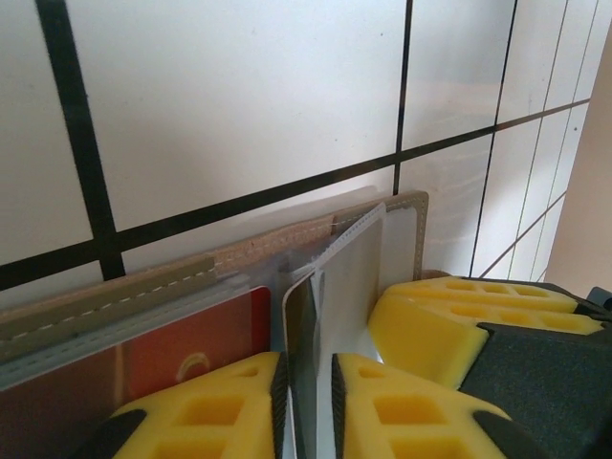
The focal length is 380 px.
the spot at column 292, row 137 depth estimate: 0.093 meters
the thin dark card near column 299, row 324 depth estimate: 0.092 meters
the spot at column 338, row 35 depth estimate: 0.096 meters
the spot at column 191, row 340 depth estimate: 0.074 meters
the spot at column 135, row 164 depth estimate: 0.067 meters
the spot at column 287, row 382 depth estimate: 0.091 meters
